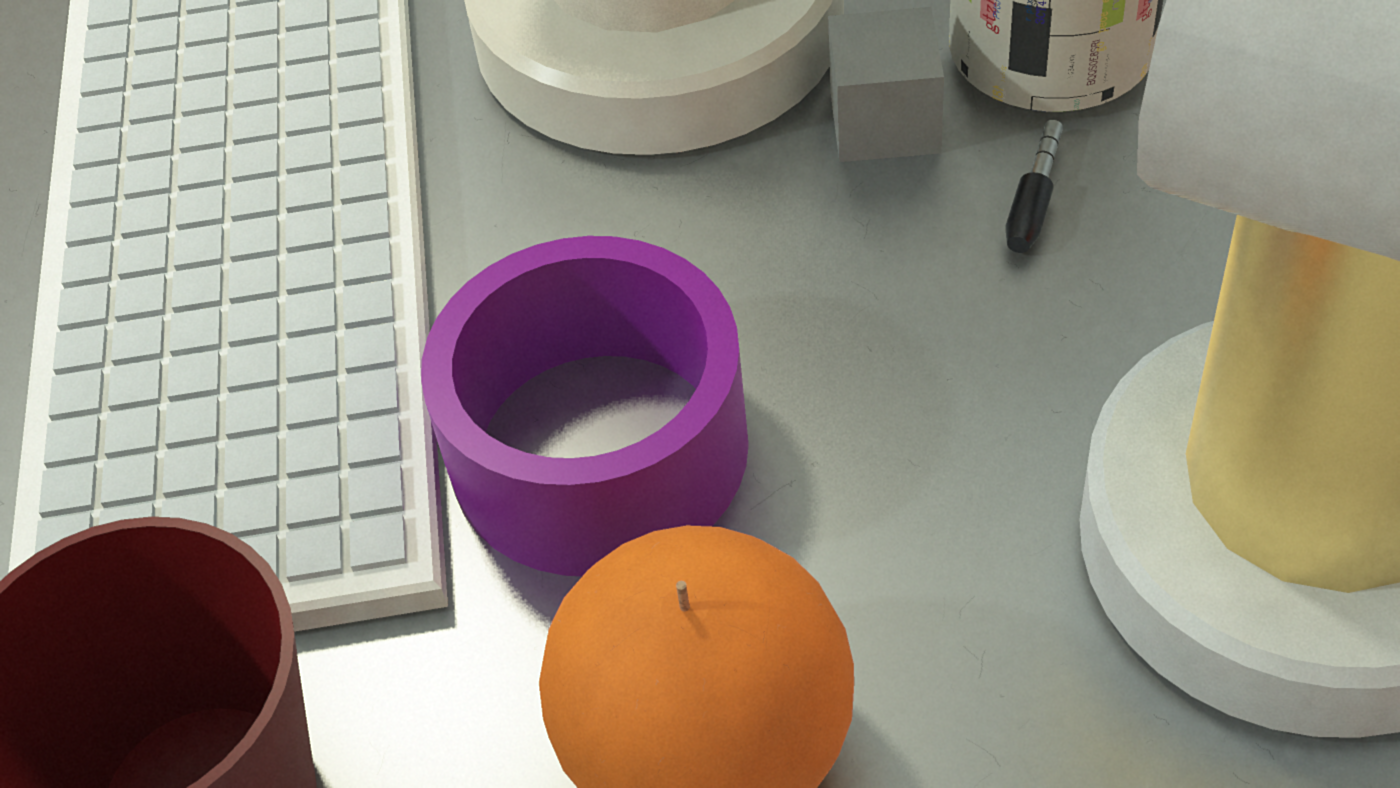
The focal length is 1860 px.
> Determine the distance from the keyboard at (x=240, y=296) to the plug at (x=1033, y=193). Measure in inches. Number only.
10.5
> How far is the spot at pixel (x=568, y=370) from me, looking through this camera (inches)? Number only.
23.9
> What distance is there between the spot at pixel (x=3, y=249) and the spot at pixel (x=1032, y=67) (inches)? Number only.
14.5
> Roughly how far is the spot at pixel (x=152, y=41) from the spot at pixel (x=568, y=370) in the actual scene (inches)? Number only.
8.8
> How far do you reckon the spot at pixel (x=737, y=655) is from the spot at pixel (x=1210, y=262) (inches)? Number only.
9.9
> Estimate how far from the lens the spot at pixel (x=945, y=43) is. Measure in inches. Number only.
27.2
